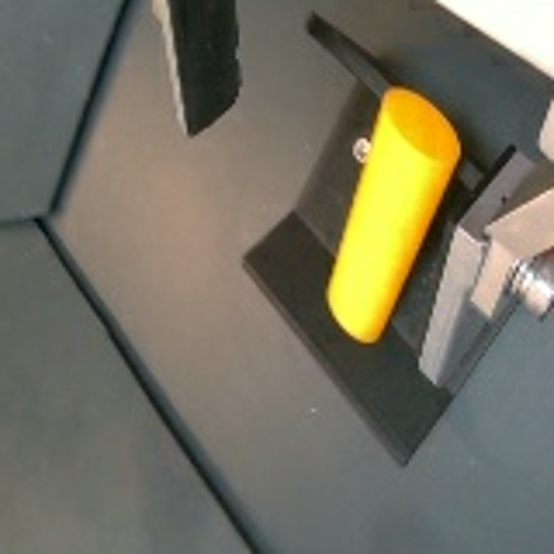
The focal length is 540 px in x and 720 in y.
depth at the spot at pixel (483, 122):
0.268 metres
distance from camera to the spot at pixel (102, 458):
0.365 metres
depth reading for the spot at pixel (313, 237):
0.309 metres
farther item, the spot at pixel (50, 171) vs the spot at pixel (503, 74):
The spot at pixel (50, 171)
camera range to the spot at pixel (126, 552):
0.342 metres
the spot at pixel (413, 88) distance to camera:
0.285 metres
